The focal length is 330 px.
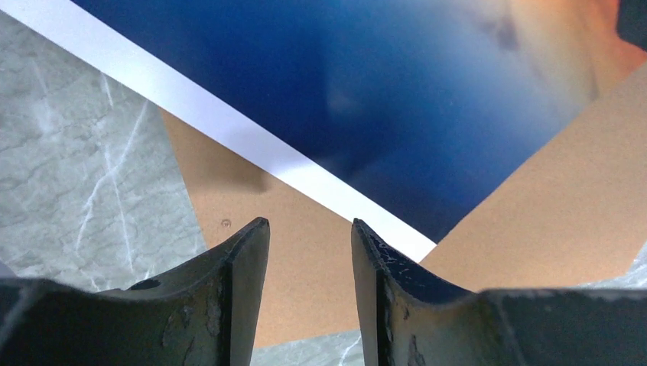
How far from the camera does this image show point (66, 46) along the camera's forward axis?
0.123 metres

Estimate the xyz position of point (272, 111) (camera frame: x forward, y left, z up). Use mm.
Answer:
(148, 23, 32)

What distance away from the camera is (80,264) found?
6.96 inches

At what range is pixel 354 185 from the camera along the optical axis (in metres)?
0.175

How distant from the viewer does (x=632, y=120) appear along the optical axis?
185 millimetres

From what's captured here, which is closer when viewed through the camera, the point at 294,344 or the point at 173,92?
the point at 173,92

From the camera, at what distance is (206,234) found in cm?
17.9

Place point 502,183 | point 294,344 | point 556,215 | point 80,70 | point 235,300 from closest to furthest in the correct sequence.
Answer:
point 235,300, point 80,70, point 502,183, point 556,215, point 294,344

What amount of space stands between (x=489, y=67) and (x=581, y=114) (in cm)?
6.9

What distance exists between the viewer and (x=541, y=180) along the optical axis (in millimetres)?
198

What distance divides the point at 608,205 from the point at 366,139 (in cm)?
18.4

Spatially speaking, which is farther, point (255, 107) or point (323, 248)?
point (323, 248)

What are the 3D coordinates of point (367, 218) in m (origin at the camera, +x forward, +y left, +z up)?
(0.190, -0.025, -0.021)

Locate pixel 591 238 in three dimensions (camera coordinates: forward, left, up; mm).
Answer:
(236, -194, -40)

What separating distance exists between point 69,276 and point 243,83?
0.485 ft

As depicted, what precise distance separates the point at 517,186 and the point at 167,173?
195 millimetres

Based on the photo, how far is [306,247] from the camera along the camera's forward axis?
0.643 ft

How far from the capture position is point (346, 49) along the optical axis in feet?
0.456

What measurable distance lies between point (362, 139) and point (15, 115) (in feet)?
0.484

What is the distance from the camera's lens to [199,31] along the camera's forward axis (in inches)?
4.98

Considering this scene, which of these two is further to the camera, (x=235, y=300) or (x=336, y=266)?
(x=336, y=266)

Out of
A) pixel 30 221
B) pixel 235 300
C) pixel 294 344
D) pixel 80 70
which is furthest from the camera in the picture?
pixel 294 344

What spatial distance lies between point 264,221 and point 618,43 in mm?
186
